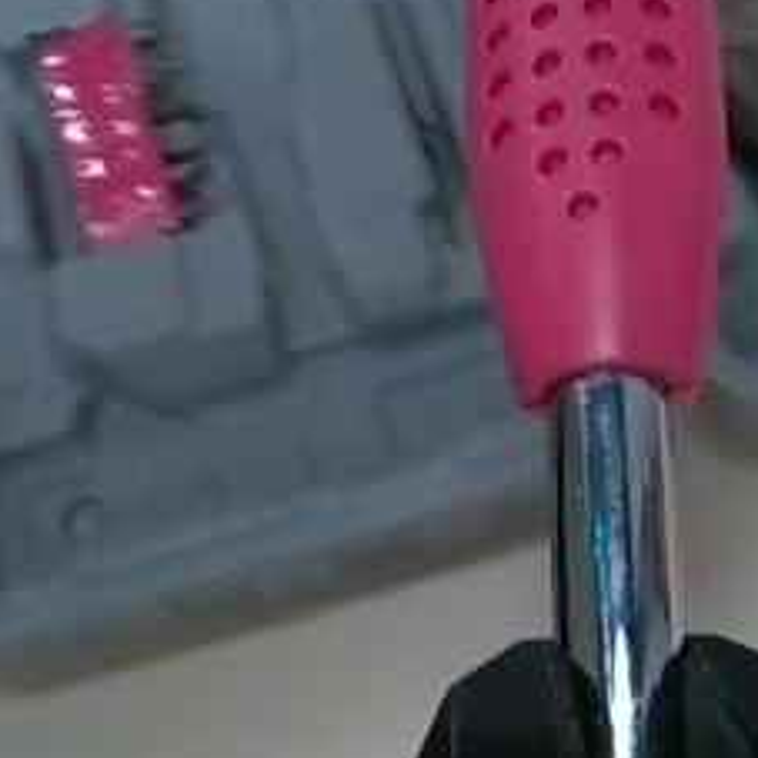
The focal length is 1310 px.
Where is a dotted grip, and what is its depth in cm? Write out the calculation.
Location: (596, 148)
Edges: (472, 85), (719, 85)
Size in pixels = 719 − 472 = 247 px
Actual size ≈ 2.1 cm
Distance from the camera = focal length × actual size ÷ size in pixels = 1310 × 2.1 ÷ 247 = 11.1 cm
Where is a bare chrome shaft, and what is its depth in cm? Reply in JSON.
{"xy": [612, 465], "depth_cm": 9.8}
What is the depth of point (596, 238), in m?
0.102
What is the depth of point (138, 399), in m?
0.214
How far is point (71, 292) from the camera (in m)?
0.218
